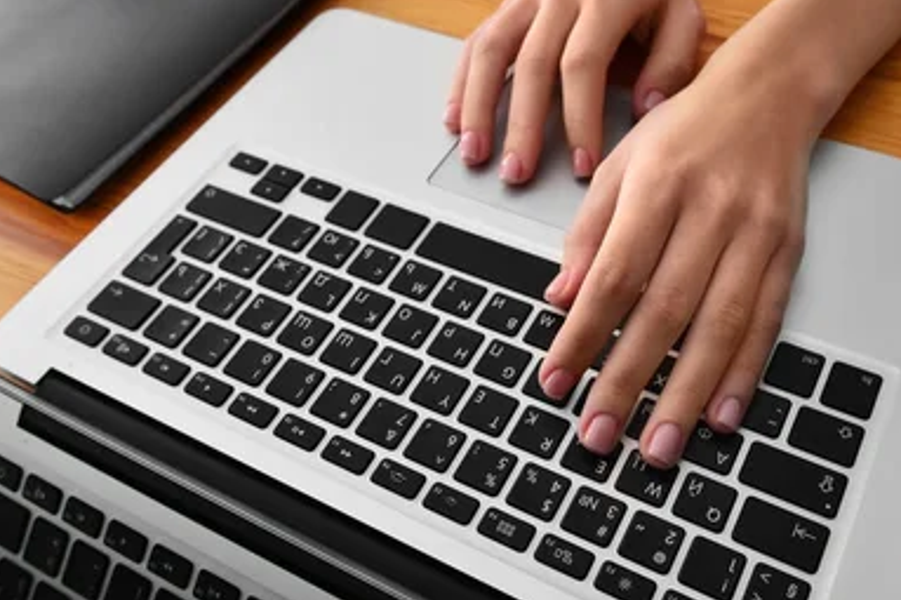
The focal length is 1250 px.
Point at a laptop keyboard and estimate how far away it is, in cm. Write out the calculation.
Pixel: (474, 408)
Endpoints: (142, 252), (826, 570)
Size in pixels = √((826 − 142)² + (570 − 252)²) = 754 px
True size ≈ 24.6 cm
Distance = focal length × true size / size in pixels = 1250 × 24.6 / 754 = 40.8 cm
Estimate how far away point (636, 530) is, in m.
0.38
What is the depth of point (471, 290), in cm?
43.6
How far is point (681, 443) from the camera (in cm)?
39.0
